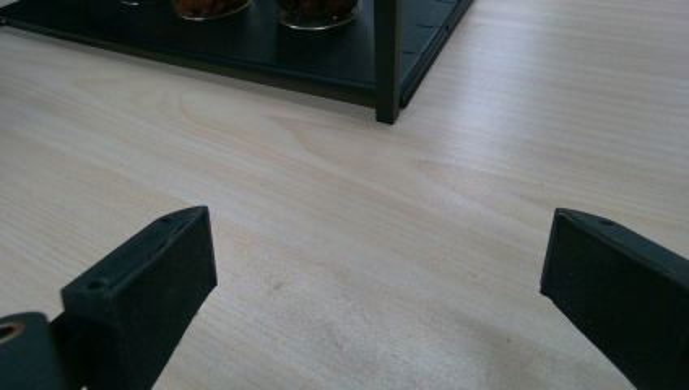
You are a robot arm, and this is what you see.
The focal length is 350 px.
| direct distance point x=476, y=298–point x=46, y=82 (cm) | 31.0 |
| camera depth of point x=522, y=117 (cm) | 18.6 |
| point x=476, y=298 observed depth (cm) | 12.3 |
